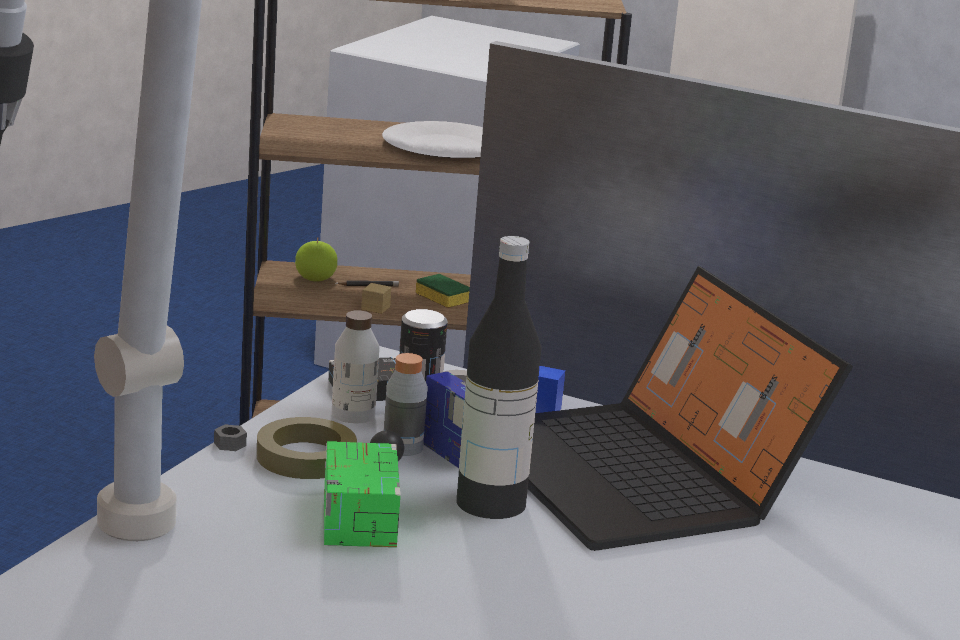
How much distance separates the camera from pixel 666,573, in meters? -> 1.94 metres
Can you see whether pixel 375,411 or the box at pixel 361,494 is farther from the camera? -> pixel 375,411
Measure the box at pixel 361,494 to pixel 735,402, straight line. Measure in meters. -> 0.47 metres
